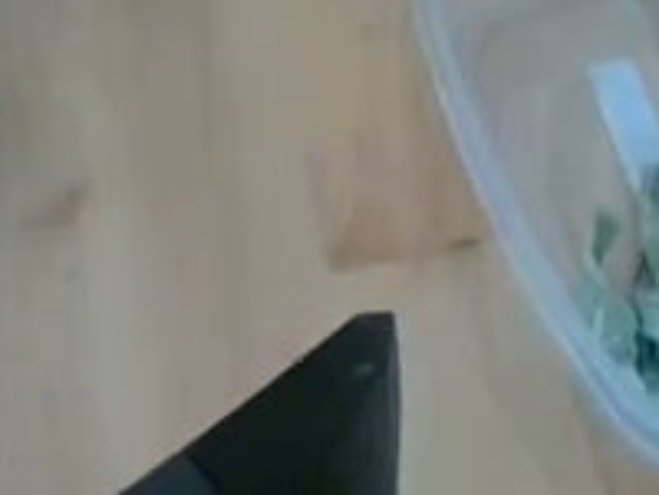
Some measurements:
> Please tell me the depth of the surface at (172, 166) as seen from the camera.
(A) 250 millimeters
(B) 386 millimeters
(A)
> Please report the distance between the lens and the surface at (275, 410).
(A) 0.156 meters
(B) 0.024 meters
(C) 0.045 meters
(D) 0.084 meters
(D)
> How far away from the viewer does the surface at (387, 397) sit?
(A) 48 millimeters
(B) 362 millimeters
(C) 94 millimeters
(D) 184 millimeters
(C)
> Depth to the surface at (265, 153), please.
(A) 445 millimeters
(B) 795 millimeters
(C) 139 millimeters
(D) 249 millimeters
(D)
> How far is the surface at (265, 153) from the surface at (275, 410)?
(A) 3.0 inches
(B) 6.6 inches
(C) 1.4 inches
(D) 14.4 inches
(B)
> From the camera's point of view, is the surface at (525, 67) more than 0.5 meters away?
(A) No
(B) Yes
(A)
